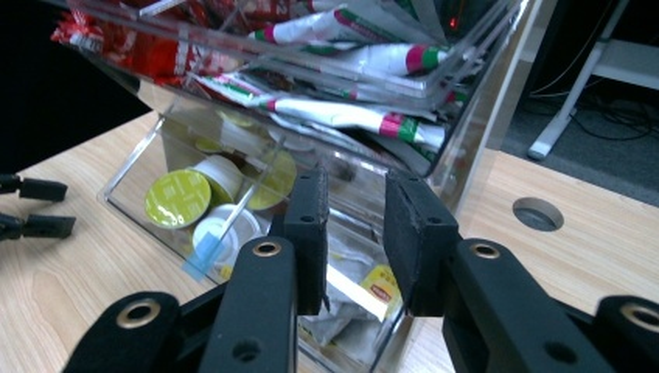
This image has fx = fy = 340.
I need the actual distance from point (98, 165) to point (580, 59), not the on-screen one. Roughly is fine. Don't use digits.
one thousand nine hundred five millimetres
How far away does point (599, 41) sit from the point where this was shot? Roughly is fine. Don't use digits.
one thousand two hundred eighty-seven millimetres
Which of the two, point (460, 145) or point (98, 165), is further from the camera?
point (98, 165)
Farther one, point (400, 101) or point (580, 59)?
point (580, 59)
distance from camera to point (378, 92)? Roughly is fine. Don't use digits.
one hundred fifty-six millimetres
